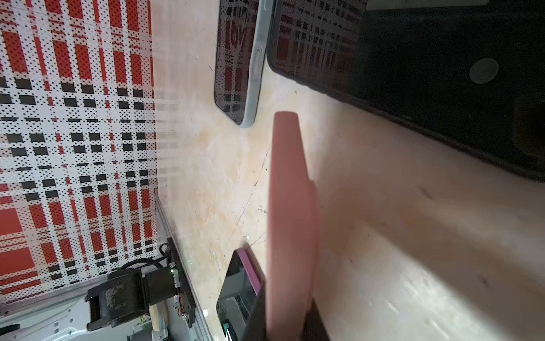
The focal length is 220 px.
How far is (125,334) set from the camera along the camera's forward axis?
89.8 centimetres

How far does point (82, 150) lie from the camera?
57.6 centimetres

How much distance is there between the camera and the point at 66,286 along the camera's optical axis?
2.254 ft

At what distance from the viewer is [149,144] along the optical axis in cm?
65.7

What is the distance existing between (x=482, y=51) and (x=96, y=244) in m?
0.900

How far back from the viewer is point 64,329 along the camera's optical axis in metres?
0.404

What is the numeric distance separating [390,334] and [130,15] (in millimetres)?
708

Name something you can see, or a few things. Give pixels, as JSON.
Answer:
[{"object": "pink-cased phone", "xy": [290, 199]}]

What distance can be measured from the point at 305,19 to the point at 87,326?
0.550m

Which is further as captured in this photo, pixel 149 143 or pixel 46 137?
pixel 149 143

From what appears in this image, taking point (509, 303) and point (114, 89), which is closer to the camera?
point (509, 303)

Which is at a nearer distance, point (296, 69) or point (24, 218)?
point (296, 69)

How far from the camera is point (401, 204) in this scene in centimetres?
9.6

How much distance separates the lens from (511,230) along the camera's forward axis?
2.69 inches

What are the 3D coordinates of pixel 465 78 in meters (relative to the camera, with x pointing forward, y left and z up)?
(0.068, -0.063, 0.028)

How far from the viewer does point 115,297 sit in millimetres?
408

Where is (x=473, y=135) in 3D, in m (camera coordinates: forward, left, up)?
(0.069, -0.066, 0.011)

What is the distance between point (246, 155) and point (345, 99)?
0.120m
